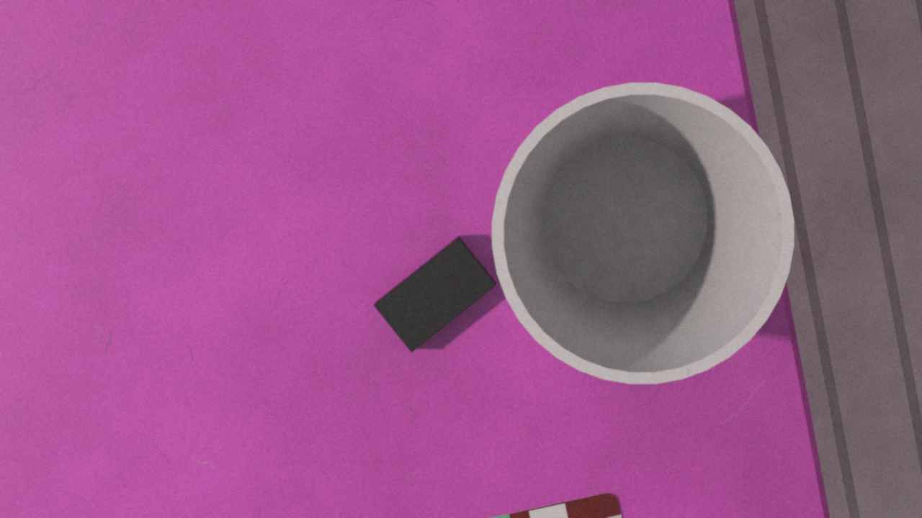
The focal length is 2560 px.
Quick one: depth of the block at 435,293 in mm?

730 mm.

Quick one: depth of the cup at 642,233 in mm?

736 mm.

Quick one: depth of the surface at 797,320 in mm?

1389 mm.

Quick one: depth of the surface at 840,437 in mm?

1393 mm.

Quick one: depth of the surface at 189,4 in mm?

738 mm.

Quick one: depth of the surface at 441,251 in mm?

729 mm.

ok so the surface at 763,134 and the surface at 697,307, which one is further away from the camera in this shot

The surface at 763,134.

